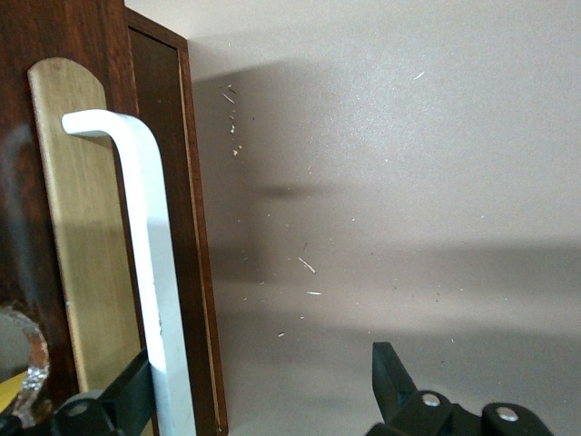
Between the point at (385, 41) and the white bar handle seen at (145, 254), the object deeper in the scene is the point at (385, 41).
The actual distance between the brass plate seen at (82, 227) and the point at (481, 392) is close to 254 mm.
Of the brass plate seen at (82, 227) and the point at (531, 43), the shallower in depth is the brass plate seen at (82, 227).
